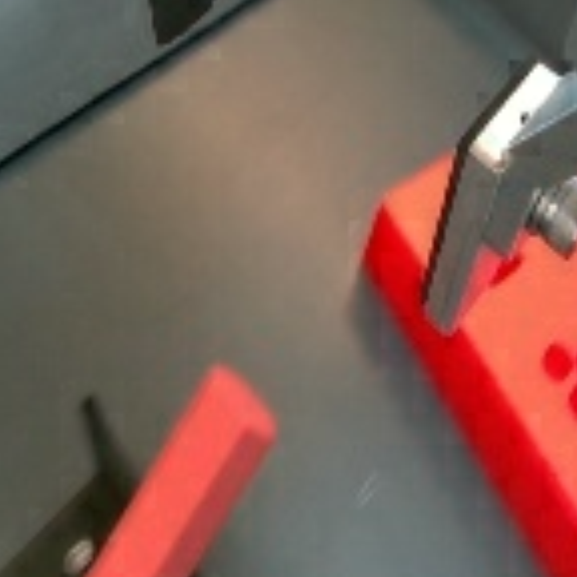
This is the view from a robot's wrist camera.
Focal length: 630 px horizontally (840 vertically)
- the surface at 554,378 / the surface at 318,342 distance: 5 inches
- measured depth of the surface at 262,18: 19 inches
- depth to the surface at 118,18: 17 inches
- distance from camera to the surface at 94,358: 14 inches
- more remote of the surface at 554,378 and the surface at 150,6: The surface at 554,378
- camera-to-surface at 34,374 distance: 14 inches
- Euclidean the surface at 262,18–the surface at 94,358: 10 inches
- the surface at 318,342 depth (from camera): 15 inches
